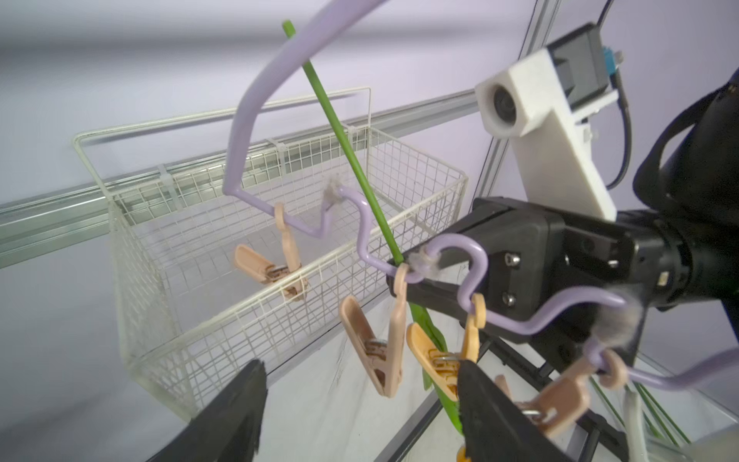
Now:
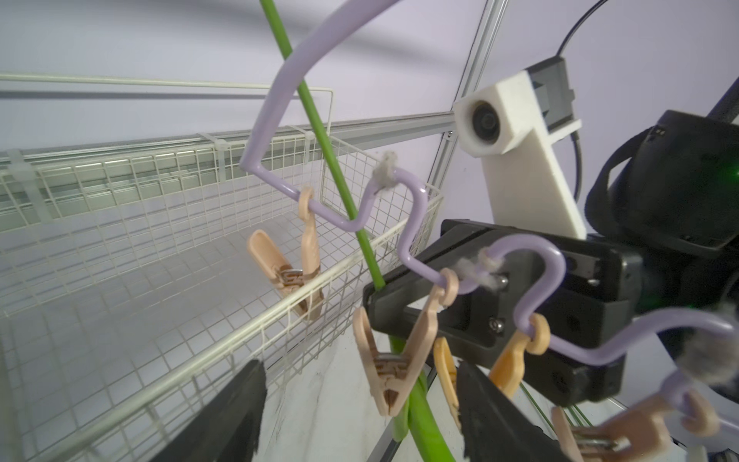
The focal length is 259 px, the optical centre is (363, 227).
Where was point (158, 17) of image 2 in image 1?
[234, 59]
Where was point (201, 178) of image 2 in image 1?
[269, 174]
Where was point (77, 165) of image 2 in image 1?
[193, 172]
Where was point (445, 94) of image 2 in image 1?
[505, 59]
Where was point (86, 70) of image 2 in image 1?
[194, 107]
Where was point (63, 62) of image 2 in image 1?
[182, 104]
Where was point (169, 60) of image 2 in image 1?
[243, 88]
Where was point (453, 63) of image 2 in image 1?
[511, 27]
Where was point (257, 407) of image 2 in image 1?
on the gripper
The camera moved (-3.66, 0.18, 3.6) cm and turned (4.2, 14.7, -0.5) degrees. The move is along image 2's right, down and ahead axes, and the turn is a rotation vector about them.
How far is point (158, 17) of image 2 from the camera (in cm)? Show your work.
Same point in image 1: (234, 59)
Lens distortion: small, but non-square pixels can throw off triangulation
Depth by eye ≈ 16.5 cm
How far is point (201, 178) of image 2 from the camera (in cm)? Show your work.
Same point in image 1: (269, 174)
Lens distortion: small
With the camera's turn undone = (269, 174) rotated by (-4.2, -14.7, 0.5) degrees = (186, 186)
Parallax in x = 186 - 201 = -15 px
Pixels from centre = 186 - 363 = -177 px
Depth = (focal length × move right - pixels from centre × move ahead) / parallax = (259 × (-3.66) - (-177) × 3.6) / (-15) = (-947.94 - (-637.2)) / (-15) = -310.74 / (-15) = 20.7 cm
